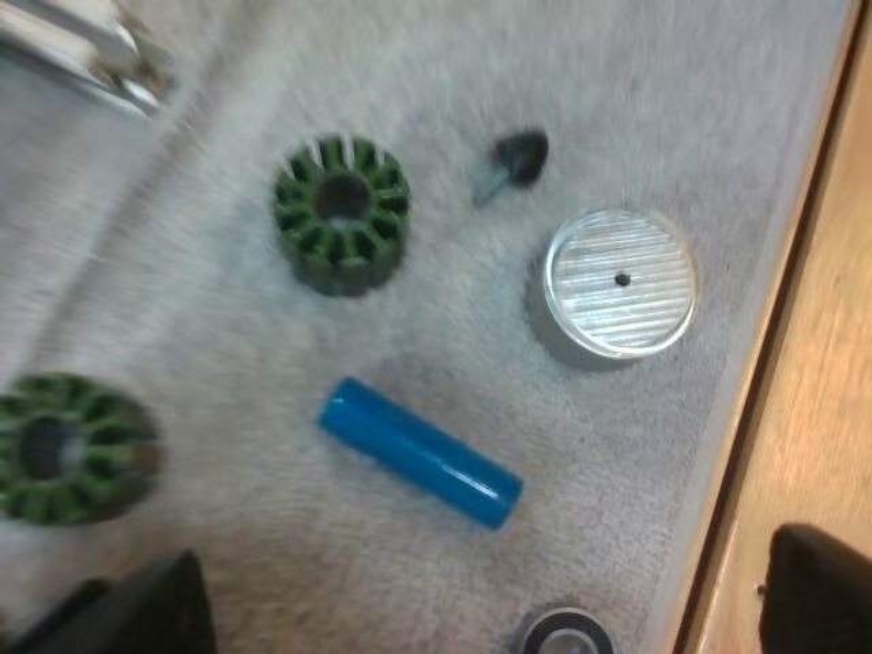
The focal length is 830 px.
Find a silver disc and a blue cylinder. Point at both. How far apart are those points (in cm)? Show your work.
Silver disc: at (620, 282), depth ~ 24.3 cm
Blue cylinder: at (420, 454), depth ~ 23.5 cm
Offset in the image plane ~ 7.6 cm
Depth offset = 24.3 - 23.5 = 0.8 cm
Distance = sqrt(offset in the image plane**2 + depth offset**2) = sqrt(7.6**2 + 0.8**2) = 7.6 cm
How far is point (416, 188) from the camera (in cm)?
27.0
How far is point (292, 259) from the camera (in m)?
0.245
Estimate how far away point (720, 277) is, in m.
0.275
